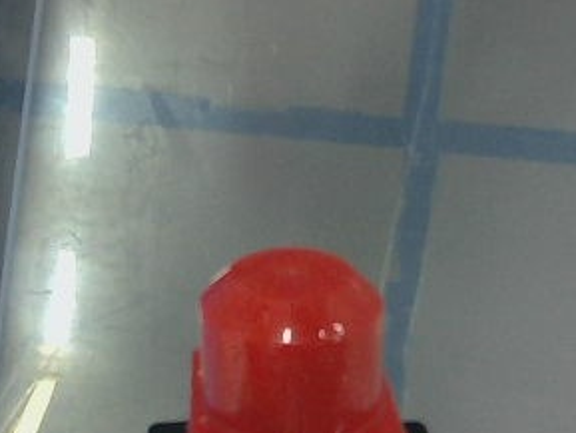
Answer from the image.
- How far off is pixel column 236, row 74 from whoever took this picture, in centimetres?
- ~27.1 cm
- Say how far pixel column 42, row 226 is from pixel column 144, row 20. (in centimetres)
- ~7.0 cm
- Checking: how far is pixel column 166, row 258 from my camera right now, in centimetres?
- ~28.4 cm
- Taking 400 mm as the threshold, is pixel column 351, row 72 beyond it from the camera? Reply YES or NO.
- NO
